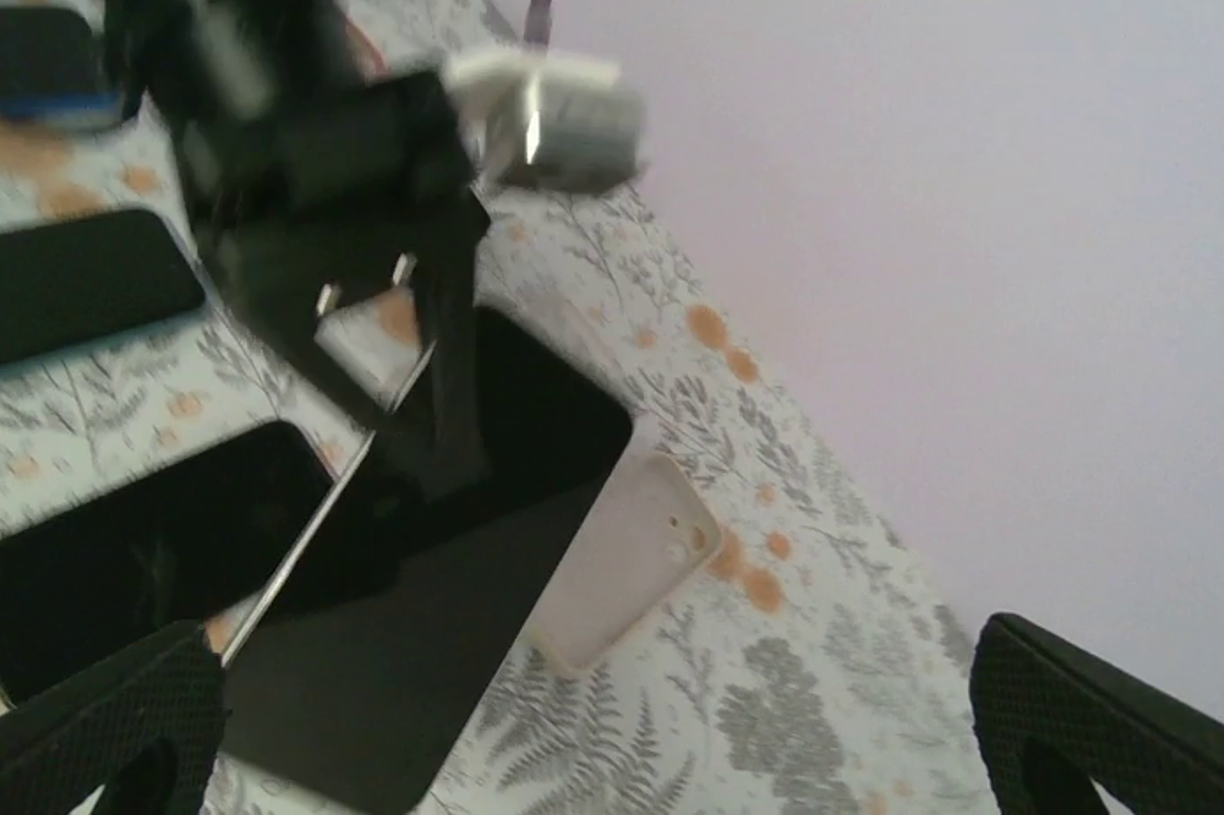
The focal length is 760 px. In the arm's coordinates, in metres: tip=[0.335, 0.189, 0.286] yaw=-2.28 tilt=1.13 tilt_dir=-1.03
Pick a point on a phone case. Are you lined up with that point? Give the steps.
Phone case: at (625, 560)
Where the gripper would land if lowered vertically: (303, 789)
Gap right in the image ≈ 0.184 m
Gap up in the image ≈ 0.145 m
Image right, in the arm's axes = (cos(yaw), sin(yaw)) = (cos(-2.28), sin(-2.28)) = (-0.651, -0.759)
Image up, in the arm's axes = (-sin(yaw), cos(yaw)) = (0.759, -0.651)
Move = gap right × image right + gap up × image up = 0.184 × (-0.651, -0.759) + 0.145 × (0.759, -0.651) = (-0.010, -0.234) m
Goal = tip + move = (0.335, 0.189) + (-0.010, -0.234) = (0.325, -0.045) m
Length of the move = √((-0.010)² + (-0.234)²) = 0.234 m
Lined up (within 0.02 m)? 0.234 ≥ 0.02, so no
